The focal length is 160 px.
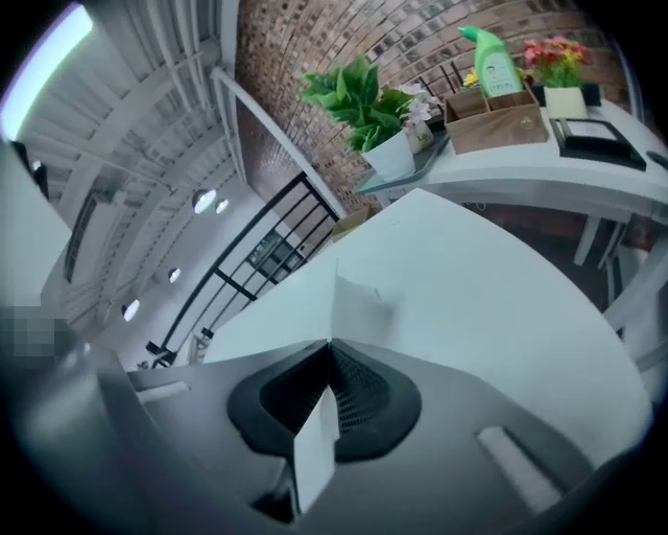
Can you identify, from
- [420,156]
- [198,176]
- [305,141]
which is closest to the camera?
[420,156]

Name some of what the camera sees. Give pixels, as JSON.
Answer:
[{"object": "plant", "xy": [360, 99]}, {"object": "green bottle", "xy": [491, 64]}, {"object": "shelf", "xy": [542, 157]}]

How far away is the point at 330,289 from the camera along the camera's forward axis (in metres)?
0.240

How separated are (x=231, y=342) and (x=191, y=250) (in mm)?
6574

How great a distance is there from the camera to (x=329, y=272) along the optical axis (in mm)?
273

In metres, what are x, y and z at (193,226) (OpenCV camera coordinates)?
(-4.981, -1.279, 4.613)

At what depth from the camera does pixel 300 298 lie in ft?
0.923

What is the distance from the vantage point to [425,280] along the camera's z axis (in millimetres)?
141

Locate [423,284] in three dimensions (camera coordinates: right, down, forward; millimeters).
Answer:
(91, 23, 140)

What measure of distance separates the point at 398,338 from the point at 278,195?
5.778 feet

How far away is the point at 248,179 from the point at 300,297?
591.2 cm

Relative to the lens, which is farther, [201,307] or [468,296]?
[201,307]

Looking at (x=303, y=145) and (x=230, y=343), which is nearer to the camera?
(x=230, y=343)

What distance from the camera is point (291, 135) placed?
134.7cm

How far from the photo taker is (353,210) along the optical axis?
1.779m

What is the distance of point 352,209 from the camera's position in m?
1.788

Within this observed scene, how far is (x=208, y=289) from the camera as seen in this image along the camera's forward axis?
4.749 meters

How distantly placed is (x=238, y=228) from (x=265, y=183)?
2851 mm
